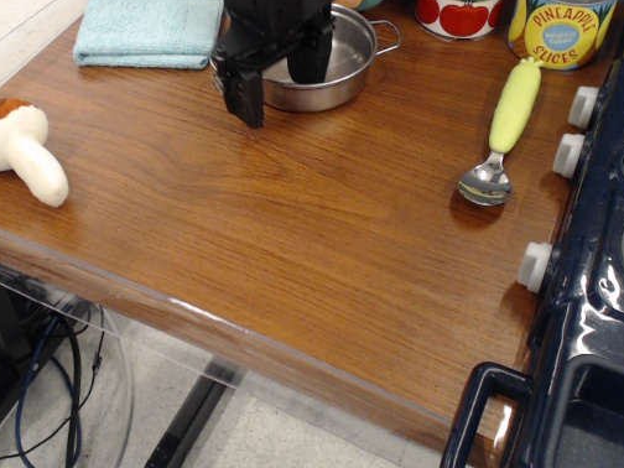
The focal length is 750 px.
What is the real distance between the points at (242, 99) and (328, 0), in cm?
8.7
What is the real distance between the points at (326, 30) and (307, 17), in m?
0.022
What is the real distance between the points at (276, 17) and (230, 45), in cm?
3.2
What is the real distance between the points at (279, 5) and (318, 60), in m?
0.070
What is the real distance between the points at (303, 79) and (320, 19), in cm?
5.0
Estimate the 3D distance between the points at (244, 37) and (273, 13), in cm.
2.4
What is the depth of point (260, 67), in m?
0.473
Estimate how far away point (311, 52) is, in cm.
50.3
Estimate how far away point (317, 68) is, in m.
0.507
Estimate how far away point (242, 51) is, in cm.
44.6
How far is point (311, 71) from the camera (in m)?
0.514
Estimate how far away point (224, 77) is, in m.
0.456
